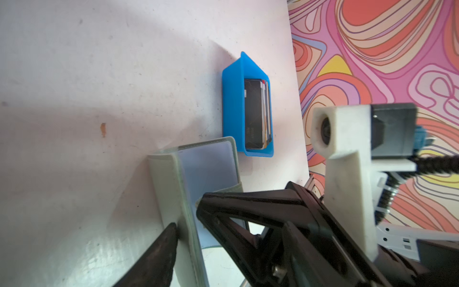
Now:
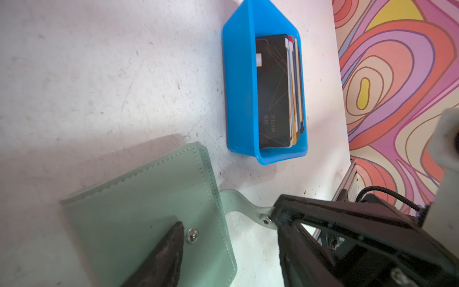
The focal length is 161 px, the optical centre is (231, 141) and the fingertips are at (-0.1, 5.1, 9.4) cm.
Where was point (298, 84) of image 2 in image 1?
[268, 110]
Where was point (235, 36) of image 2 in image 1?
[231, 77]
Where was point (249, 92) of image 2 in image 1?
[239, 112]
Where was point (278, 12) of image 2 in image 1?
[257, 66]
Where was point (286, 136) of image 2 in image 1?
[260, 142]
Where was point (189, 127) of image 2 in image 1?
[202, 130]
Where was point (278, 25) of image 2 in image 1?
[256, 73]
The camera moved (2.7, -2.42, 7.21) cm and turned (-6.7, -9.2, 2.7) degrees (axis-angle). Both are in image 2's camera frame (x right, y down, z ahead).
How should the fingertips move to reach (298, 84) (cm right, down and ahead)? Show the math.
Match in image 1: (268, 110)
Lens distortion: small
Corrected for the turn = (268, 110) rotated by (6.7, 9.2, -2.7) degrees = (296, 85)
Disparity in x = 296 - 298 = -2 px, too small to triangulate
Depth by eye ≈ 16.8 cm
Right of the camera ≈ 7.1 cm
Down from the camera ≈ -5.5 cm
From the fingertips = (right, down, depth) - fingertips = (7.1, -5.5, 16.8) - (-0.1, 5.1, 9.4) = (7.2, -10.6, 7.4) cm
Between the fingers? no
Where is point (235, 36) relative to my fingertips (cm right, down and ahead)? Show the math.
Match in image 1: (231, 77)
Lens distortion: small
Corrected for the turn = (231, 77) rotated by (6.7, 9.2, -2.7) degrees = (254, 53)
Disparity in x = 254 - 235 = 19 px
Pixels from centre = 254 - 231 = 23 px
Depth = (focal length · move right - pixels from centre · move ahead) / disparity = (161 · 2.7 - 23 · 7.21) / 19 = (434.7 - 165.83) / 19 = 268.87 / 19 = 14.2 cm
Right of the camera ≈ 0.4 cm
Down from the camera ≈ -8.7 cm
From the fingertips = (right, down, depth) - fingertips = (0.4, -8.7, 14.2) - (-0.1, 5.1, 9.4) = (0.5, -13.8, 4.8) cm
Between the fingers? no
